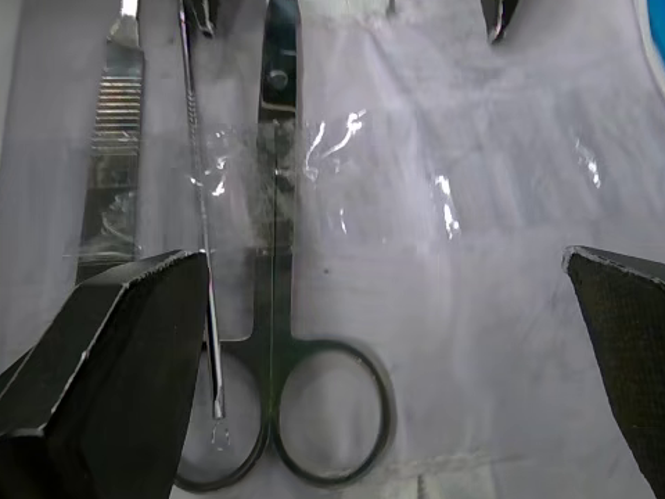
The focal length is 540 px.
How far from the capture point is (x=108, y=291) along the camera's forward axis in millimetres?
69

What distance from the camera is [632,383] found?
80 mm

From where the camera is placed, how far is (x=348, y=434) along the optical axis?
0.11 meters

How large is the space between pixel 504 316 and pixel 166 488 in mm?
77

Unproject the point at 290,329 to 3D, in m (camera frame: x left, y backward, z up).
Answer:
(0.009, -0.116, -0.017)

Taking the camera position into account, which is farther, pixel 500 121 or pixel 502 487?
pixel 500 121

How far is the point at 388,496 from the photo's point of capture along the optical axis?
0.11m

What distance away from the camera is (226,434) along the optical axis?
0.352 ft

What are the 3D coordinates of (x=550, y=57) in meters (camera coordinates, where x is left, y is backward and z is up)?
(-0.058, -0.142, 0.051)

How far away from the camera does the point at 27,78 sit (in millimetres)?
131

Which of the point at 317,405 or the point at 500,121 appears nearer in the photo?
the point at 317,405

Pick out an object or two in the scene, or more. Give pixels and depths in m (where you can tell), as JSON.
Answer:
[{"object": "lining rest ring-handled scissors", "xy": [280, 248]}, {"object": "thin probe", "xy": [197, 179], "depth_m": 0.126}]

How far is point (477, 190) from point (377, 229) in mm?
26

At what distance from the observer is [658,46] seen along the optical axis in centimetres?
14.4

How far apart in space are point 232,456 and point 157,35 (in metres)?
0.10

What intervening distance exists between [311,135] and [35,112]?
0.218ft

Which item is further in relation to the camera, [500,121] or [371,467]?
[500,121]

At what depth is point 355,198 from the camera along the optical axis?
127 mm
